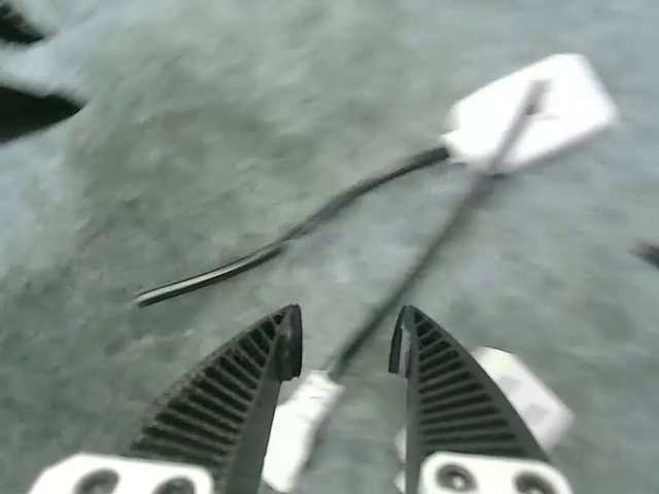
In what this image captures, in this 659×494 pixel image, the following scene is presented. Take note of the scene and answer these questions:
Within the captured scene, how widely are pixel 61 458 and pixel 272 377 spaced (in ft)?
0.365

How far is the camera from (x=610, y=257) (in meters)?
0.178

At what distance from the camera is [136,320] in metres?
0.174

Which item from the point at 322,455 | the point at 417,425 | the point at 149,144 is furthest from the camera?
the point at 149,144

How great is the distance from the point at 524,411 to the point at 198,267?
125mm

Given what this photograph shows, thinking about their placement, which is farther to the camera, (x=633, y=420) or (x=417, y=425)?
(x=633, y=420)

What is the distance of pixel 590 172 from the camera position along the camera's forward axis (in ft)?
0.606

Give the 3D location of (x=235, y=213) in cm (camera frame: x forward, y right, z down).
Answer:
(18.1, -4.1, -1.3)

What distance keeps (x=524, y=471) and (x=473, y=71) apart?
0.533ft

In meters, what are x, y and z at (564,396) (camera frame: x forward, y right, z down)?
(0.169, 0.082, 0.054)

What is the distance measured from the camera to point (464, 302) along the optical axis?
175mm

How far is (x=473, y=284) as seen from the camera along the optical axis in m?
0.176

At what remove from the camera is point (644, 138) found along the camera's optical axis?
0.188 m

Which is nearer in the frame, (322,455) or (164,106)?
(322,455)

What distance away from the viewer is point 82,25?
0.642 feet

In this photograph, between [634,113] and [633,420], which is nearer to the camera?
[633,420]

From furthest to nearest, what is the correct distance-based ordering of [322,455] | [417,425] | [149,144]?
[149,144]
[322,455]
[417,425]

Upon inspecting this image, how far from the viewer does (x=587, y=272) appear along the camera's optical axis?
177 millimetres

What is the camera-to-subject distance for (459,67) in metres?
0.193

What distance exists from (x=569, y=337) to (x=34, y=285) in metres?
0.201

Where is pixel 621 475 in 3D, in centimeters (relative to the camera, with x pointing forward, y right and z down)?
(16.4, 10.0, 8.1)

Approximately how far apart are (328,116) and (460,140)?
54 mm

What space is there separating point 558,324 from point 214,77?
16.6 centimetres
